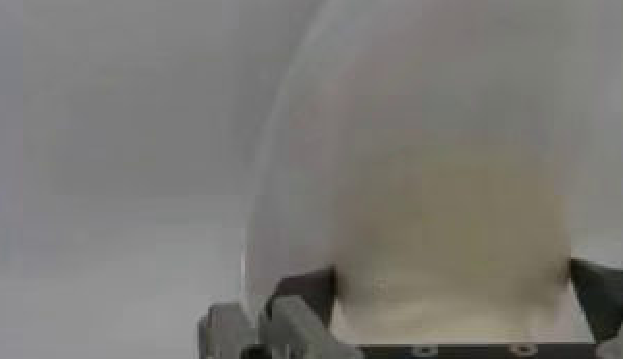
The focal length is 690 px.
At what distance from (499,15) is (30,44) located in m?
0.154

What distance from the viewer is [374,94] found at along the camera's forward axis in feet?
0.726

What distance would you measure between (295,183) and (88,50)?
0.082 metres

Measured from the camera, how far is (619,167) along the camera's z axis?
235 mm

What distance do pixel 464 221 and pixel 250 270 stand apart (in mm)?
81

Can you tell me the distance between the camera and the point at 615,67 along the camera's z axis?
8.94 inches

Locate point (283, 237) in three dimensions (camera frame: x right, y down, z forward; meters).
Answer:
(-0.008, 0.018, 0.229)

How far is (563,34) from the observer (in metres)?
0.223

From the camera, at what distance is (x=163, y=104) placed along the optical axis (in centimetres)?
24.0

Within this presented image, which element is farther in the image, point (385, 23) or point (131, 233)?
point (131, 233)

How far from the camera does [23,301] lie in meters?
0.251

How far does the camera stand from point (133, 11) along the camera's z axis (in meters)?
0.235

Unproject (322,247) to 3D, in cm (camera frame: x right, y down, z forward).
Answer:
(0.5, 2.4, 25.0)

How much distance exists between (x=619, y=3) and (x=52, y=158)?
0.654ft

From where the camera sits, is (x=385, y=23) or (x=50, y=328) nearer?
(x=385, y=23)

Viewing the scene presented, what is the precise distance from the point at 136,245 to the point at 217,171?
0.037 m

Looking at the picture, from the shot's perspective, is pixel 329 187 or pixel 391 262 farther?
pixel 391 262

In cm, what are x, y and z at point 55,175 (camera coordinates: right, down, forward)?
(-8.3, -0.2, 24.4)

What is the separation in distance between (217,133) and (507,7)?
0.107 metres

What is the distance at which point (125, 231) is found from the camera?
24.7cm

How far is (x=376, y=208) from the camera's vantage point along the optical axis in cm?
25.1
